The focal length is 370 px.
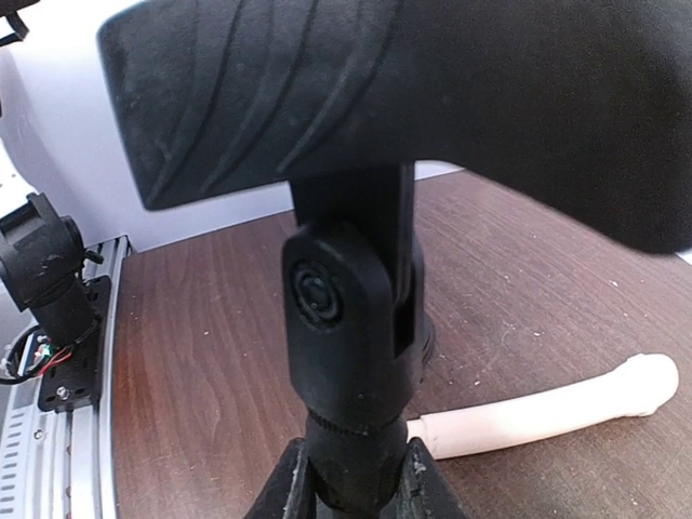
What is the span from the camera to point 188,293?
1.237 ft

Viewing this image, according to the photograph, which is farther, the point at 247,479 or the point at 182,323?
the point at 182,323

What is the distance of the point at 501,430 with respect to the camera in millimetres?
206

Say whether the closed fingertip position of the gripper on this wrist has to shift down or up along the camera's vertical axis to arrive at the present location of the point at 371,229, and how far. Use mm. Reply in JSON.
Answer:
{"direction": "up", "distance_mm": 58}

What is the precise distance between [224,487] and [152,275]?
295mm

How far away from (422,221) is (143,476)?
0.432m

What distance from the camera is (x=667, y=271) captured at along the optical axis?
36.6cm

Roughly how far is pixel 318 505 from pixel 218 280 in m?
0.354

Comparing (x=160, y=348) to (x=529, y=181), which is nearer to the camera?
(x=529, y=181)

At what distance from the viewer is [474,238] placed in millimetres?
449

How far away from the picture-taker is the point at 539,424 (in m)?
0.204

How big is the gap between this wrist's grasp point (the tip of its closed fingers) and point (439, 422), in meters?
0.144

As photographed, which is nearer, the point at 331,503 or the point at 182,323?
the point at 331,503

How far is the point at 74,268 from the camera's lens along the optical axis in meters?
0.265

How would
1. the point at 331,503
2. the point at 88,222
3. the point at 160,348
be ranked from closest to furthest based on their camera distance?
the point at 331,503
the point at 160,348
the point at 88,222

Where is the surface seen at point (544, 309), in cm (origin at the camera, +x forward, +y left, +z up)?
(33.2, -19.4, -5.3)

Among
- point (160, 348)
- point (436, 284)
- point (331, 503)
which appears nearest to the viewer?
point (331, 503)

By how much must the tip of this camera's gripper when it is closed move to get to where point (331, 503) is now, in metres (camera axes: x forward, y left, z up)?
(-0.018, 0.006, -0.004)

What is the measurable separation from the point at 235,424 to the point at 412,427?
13.0 centimetres

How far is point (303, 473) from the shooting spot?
2.77 inches

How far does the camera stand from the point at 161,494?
0.628 ft

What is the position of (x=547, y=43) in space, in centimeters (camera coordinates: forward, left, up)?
(2.8, -1.9, 2.1)

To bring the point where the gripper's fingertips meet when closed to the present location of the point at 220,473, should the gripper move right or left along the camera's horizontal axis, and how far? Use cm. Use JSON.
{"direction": "left", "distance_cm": 9.2}

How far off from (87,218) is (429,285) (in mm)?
505

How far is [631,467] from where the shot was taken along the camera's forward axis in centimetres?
18.2

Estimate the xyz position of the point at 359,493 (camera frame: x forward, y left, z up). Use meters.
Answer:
(0.070, -0.002, -0.053)

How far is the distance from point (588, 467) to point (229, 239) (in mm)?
465
